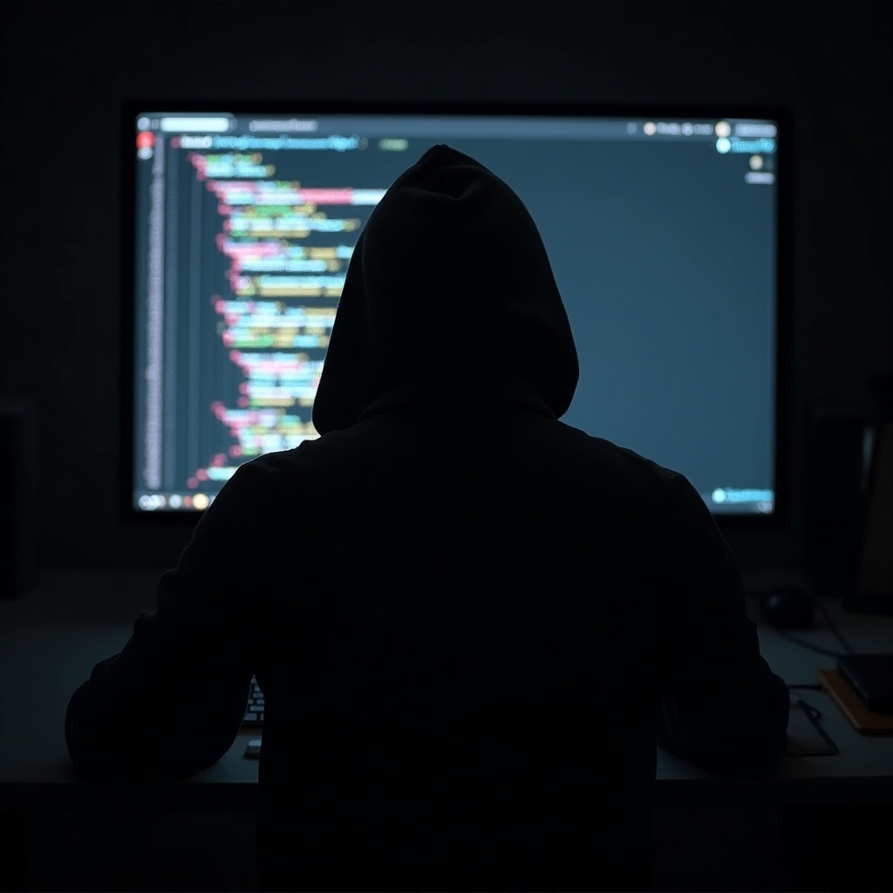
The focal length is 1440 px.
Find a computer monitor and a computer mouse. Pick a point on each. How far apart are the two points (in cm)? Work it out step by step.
Computer monitor: pixel (601, 231), depth ≈ 189.5 cm
Computer mouse: pixel (787, 607), depth ≈ 184.0 cm
Offset across the image ≈ 54.1 cm
Depth offset = 189.5 − 184.0 = 5.5 cm
Straight-line distance = √(offset across the image² + depth offset²) = √(54.1² + 5.5²) = 54.4 cm
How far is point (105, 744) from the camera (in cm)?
138.7
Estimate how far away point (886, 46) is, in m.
2.08
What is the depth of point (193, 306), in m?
1.89
